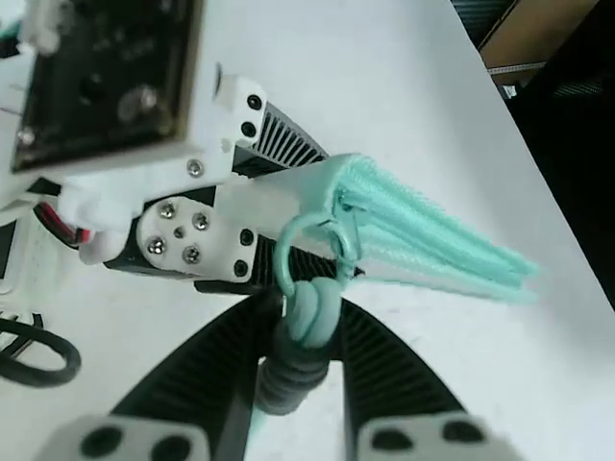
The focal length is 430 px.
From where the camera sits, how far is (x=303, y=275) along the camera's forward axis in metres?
0.182

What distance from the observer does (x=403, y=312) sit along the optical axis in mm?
392

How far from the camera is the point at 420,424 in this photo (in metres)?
0.077

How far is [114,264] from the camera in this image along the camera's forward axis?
14.0cm

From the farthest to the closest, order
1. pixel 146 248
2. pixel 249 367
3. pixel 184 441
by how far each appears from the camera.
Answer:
1. pixel 146 248
2. pixel 249 367
3. pixel 184 441

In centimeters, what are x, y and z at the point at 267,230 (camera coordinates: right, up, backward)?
(-1.9, 0.0, -16.8)

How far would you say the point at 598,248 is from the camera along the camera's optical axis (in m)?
0.582

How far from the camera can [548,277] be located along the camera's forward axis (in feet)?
1.571

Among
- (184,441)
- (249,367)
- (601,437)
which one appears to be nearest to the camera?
(184,441)

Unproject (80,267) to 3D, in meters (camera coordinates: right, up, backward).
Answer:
(-0.164, -0.025, -0.302)

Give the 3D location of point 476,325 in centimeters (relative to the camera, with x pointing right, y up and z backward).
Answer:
(15.3, -9.0, -41.7)

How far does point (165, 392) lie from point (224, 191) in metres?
0.087

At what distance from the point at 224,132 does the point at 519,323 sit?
1.282 ft

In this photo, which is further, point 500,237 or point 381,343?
point 500,237

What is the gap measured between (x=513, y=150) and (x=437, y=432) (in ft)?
1.759

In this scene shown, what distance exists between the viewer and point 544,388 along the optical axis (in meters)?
0.423

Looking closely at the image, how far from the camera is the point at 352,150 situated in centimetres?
45.1

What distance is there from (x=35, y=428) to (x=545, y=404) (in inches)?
16.70

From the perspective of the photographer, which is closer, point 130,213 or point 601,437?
point 130,213

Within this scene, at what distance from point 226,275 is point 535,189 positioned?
1.594ft

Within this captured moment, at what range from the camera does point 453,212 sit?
0.475 metres

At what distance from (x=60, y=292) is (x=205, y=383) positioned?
253mm

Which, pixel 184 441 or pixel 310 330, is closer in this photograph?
pixel 184 441
